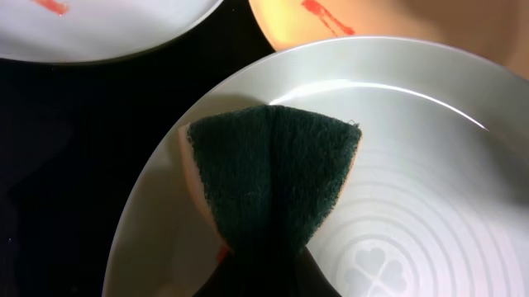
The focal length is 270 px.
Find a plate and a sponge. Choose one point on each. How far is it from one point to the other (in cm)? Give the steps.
Plate: at (423, 233), depth ≈ 10.7 cm
Sponge: at (269, 153), depth ≈ 7.7 cm
Difference across the image ≈ 7.1 cm
Depth difference = 10.7 - 7.7 = 3.0 cm
Total distance = √(difference across the image² + depth difference²) = √(7.1² + 3.0²) = 7.7 cm
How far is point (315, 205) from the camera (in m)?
0.073
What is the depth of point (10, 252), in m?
0.099
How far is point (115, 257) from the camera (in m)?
0.091
